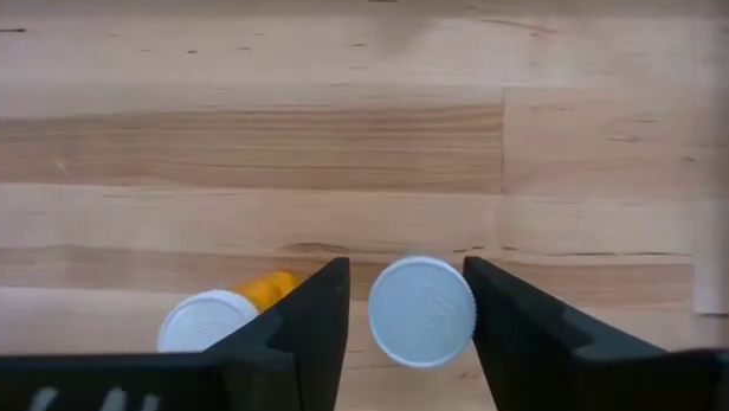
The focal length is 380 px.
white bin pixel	White bin not visible
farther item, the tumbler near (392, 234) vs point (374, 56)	No tumbler in this image
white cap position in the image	(421, 312)
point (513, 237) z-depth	6 inches
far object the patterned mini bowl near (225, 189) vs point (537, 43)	No patterned mini bowl in view
